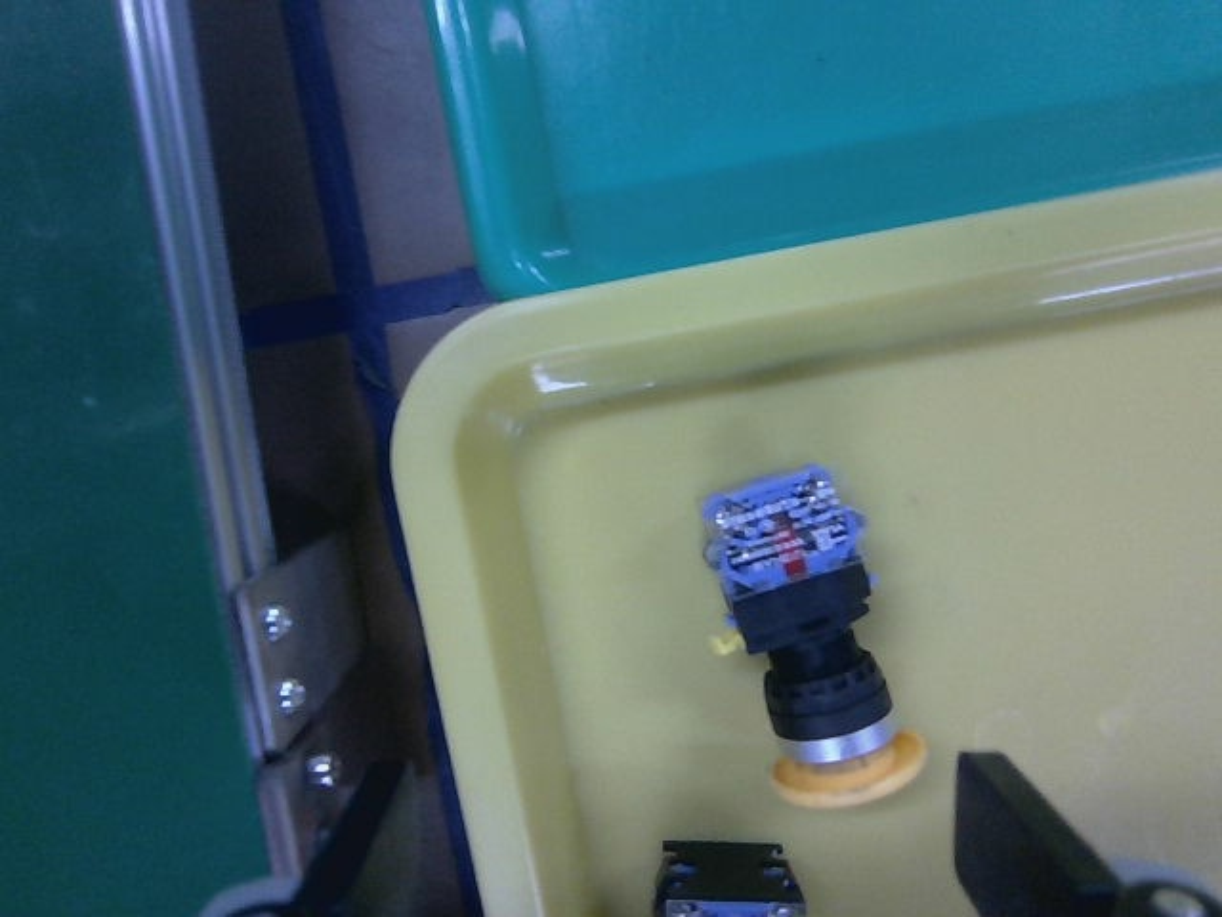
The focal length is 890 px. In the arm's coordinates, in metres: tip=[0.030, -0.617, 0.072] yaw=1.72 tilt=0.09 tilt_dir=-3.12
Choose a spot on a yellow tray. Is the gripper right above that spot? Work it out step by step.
Yellow tray: at (999, 377)
Going straight down, the gripper lands at: (657, 669)
Offset right in the picture ≈ 0.089 m
Offset up in the picture ≈ 0.076 m
Picture right, in the arm's axes = (cos(yaw), sin(yaw)) = (cos(1.72), sin(1.72)) = (-0.149, 0.989)
Picture up, in the arm's axes = (-sin(yaw), cos(yaw)) = (-0.989, -0.149)
Move = offset right × picture right + offset up × picture up = 0.089 × (-0.149, 0.989) + 0.076 × (-0.989, -0.149) = (-0.088, 0.077) m
Target = tip + move = (0.030, -0.617) + (-0.088, 0.077) = (-0.058, -0.540) m
Distance to move = √((-0.088)² + 0.077²) = 0.117 m
Lined up (within 0.02 m)? 0.117 ≥ 0.02, so no
